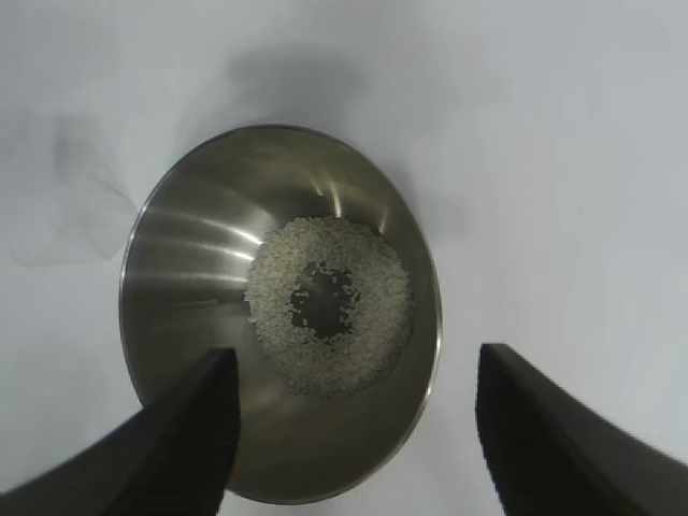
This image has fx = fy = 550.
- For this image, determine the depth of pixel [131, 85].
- 45.0 centimetres
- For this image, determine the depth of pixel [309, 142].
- 30.9 centimetres
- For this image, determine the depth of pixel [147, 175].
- 43.7 centimetres
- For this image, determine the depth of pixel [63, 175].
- 46.5 centimetres
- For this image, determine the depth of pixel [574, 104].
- 33.7 centimetres
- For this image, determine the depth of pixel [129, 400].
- 42.4 centimetres
